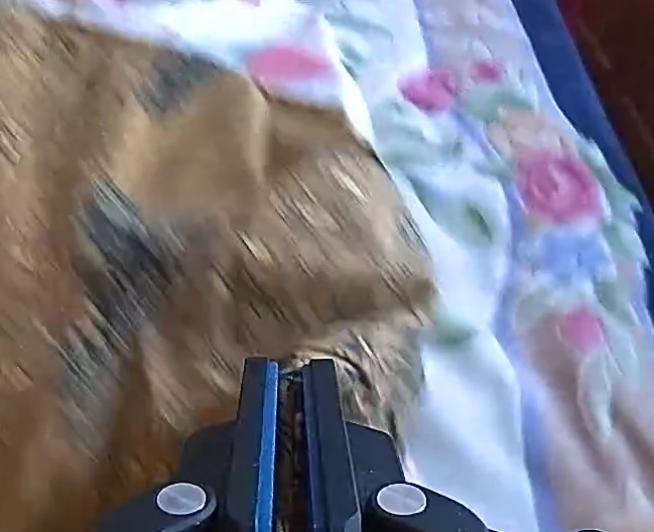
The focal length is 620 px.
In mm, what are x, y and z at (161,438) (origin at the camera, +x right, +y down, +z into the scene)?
(-43, 46, 158)

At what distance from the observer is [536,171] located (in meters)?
0.631

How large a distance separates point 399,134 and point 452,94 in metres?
0.109

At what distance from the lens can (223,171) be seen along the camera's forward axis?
21.3 cm

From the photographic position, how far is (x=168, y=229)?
195 mm

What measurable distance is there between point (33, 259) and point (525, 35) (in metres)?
0.791

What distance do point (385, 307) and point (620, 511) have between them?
345 millimetres

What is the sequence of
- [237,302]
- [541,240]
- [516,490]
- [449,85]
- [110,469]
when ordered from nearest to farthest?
[110,469]
[237,302]
[516,490]
[541,240]
[449,85]

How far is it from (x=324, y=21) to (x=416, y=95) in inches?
6.72

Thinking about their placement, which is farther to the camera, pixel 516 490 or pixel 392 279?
pixel 516 490

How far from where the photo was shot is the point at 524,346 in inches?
19.52

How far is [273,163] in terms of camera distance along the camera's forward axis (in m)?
0.216

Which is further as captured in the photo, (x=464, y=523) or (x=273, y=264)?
(x=273, y=264)

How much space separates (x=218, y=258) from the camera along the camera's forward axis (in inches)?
7.35

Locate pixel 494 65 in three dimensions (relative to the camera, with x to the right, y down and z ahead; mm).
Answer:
(216, -252, 750)

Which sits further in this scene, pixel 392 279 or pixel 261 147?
pixel 261 147

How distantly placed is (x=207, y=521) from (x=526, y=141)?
0.656 m

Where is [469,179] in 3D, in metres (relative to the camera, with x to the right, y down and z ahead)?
(0.143, -0.085, 0.612)

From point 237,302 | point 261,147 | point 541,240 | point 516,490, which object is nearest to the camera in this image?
point 237,302

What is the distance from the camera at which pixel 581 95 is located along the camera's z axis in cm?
74.7

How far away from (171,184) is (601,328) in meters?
0.429

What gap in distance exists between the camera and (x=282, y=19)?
2.430 ft

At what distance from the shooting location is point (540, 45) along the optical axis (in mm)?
804
